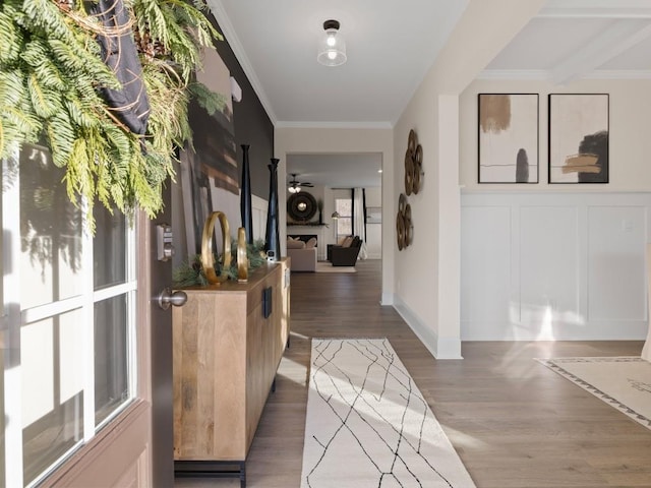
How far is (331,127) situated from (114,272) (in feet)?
15.7

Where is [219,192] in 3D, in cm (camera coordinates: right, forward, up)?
(-69, 239, 33)

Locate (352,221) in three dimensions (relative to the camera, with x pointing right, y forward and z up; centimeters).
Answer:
(97, 1334, 82)

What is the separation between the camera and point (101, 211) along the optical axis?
0.77m

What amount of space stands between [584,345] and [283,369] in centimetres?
286

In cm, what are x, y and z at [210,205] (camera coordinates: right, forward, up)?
(-69, 222, 23)

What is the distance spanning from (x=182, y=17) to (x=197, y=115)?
1456mm

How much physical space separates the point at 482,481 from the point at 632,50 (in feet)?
12.2

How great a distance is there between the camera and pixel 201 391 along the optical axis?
4.85ft

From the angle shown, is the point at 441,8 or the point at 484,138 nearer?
the point at 441,8

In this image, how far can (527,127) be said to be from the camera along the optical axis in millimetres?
3611

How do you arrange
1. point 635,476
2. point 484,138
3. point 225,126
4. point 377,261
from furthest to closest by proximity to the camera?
point 377,261 > point 484,138 > point 225,126 > point 635,476

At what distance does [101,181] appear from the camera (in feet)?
1.80

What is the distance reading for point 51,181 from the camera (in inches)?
24.2

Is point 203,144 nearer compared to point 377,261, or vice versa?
point 203,144

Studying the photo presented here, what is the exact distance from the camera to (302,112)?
189 inches

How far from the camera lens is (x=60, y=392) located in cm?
65

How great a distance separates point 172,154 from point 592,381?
3122 millimetres

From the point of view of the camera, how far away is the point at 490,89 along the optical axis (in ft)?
11.8

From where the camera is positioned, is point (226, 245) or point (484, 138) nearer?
point (226, 245)

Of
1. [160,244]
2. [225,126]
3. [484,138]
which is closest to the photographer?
[160,244]

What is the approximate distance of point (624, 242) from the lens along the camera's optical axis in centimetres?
370

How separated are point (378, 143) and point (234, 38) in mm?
2842
